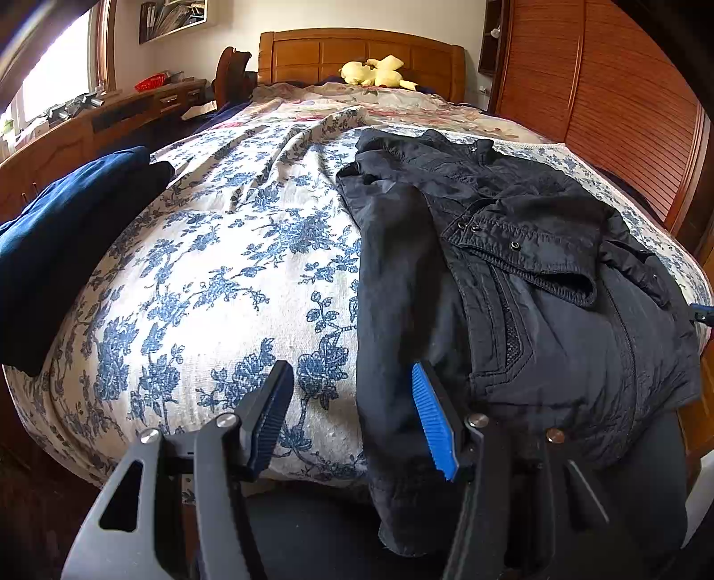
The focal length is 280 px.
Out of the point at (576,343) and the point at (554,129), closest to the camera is the point at (576,343).
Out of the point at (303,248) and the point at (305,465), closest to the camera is the point at (305,465).
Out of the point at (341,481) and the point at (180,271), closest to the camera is the point at (341,481).
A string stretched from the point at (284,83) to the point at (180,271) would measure 65.2 inches.
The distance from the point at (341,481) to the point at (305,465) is 1.0 inches.
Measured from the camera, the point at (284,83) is 48.4 inches away.
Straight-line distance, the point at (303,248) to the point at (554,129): 57.9 inches.
